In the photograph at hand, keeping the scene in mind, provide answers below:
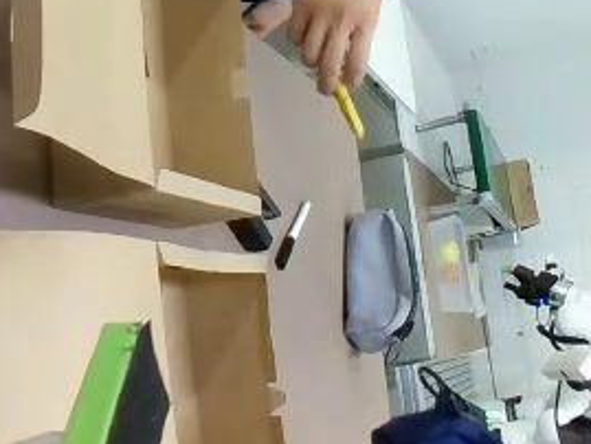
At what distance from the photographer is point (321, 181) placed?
1122 mm

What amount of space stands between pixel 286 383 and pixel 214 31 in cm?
40.0

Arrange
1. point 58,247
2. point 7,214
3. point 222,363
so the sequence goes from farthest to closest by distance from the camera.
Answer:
point 222,363
point 7,214
point 58,247

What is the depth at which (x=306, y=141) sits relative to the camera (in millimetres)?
1081

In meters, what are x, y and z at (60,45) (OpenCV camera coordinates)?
(-0.119, -0.086, 0.382)

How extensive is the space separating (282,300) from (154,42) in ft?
1.123

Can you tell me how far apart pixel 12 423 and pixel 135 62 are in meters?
0.250

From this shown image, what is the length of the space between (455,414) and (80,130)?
37.6 cm

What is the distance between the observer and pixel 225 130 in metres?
0.709

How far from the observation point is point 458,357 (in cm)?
248.1

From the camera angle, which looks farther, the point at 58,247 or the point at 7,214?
the point at 7,214

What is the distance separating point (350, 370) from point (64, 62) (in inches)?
31.21

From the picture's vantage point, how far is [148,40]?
0.713 meters

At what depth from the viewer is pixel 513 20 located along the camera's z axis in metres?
3.663

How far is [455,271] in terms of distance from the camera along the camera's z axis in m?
2.422

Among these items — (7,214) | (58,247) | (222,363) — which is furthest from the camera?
(222,363)

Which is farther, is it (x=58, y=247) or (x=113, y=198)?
(x=113, y=198)

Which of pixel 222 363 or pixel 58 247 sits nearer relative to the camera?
pixel 58 247

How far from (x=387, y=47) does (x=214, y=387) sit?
119.8 centimetres

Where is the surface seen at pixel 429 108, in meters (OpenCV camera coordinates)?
(0.425, -0.356, 2.482)

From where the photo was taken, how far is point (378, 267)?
3.857 ft

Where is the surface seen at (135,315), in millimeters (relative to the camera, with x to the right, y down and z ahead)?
(-97, 58, 476)

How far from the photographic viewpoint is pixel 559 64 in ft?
12.341
